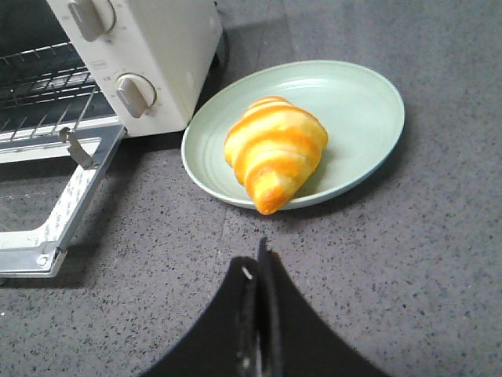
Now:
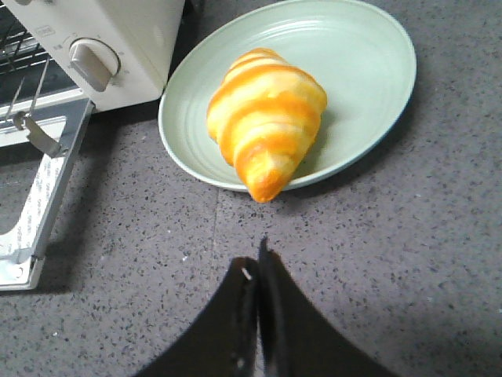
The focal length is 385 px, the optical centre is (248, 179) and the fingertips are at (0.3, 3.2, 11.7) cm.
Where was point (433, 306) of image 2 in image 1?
[407, 312]
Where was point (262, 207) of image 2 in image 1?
[264, 225]
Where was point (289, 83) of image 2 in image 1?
[297, 120]
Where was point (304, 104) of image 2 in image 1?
[308, 138]
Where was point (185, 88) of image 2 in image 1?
[207, 123]
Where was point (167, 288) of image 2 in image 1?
[172, 288]
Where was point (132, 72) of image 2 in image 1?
[164, 105]
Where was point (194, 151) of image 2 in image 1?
[209, 175]
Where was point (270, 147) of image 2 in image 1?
[277, 168]
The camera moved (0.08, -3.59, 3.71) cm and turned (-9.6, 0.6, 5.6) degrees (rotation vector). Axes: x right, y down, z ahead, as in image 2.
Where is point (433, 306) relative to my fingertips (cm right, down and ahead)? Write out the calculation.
Same point in image 1: (407, 312)
Lens distortion: small
Without the rotation = (407, 312) rotated by (9.6, -0.6, -5.6) degrees = (405, 228)
Shift in y = 228 - 306 = -78 px
Pixels from centre = 228 - 179 = 49 px
Depth = (focal length * move down - pixels from centre * move ahead) / shift = (385 * (-3.59) - 49 * 3.71) / (-78) = (-1382.15 - 181.79) / (-78) = -1563.94 / (-78) = 20.1 cm
Right of the camera = (x - centre x) * depth / focal length = (433 - 248) * 20.1 / 385 = 9.7 cm
Down from the camera = (y - centre y) * depth / focal length = (306 - 179) * 20.1 / 385 = 6.6 cm
From the fingertips = (right, down, depth) - fingertips = (9.7, 6.6, 20.1) - (0.3, 3.2, 11.7) = (9.4, 3.4, 8.4) cm
Between the fingers? no
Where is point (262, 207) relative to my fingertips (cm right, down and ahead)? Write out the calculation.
Same point in image 1: (264, 225)
Lens distortion: small
Without the rotation = (264, 225) rotated by (9.6, -0.6, -5.6) degrees = (261, 159)
Shift in y = 159 - 207 = -48 px
Pixels from centre = 159 - 179 = -20 px
Depth = (focal length * move down - pixels from centre * move ahead) / shift = (385 * (-3.59) - (-20) * 3.71) / (-48) = (-1382.15 - (-74.2)) / (-48) = -1307.95 / (-48) = 27.2 cm
Right of the camera = (x - centre x) * depth / focal length = (262 - 248) * 27.2 / 385 = 1.0 cm
Down from the camera = (y - centre y) * depth / focal length = (207 - 179) * 27.2 / 385 = 2.0 cm
From the fingertips = (right, down, depth) - fingertips = (1.0, 2.0, 27.2) - (0.3, 3.2, 11.7) = (0.7, -1.2, 15.5) cm
Between the fingers? no
